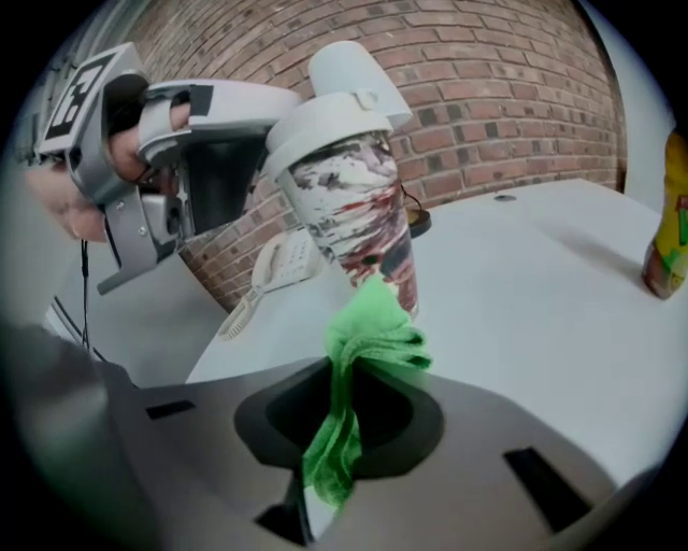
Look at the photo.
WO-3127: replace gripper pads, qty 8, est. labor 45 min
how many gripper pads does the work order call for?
8 pads
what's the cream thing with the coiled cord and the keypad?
It's a corded desk telephone.
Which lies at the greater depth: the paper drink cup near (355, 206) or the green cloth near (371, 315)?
the green cloth
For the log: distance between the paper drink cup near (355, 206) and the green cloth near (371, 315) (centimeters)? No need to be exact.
7 cm
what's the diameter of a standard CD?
120 mm
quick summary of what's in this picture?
A wide-angle gripper view of a green cloth by a marbled tumbler with a white lid, over a white desk with a phone, in front of a brick wall.
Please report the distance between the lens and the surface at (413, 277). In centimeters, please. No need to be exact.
13 cm
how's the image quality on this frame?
Fisheye distortion, dark corners, a bit soft
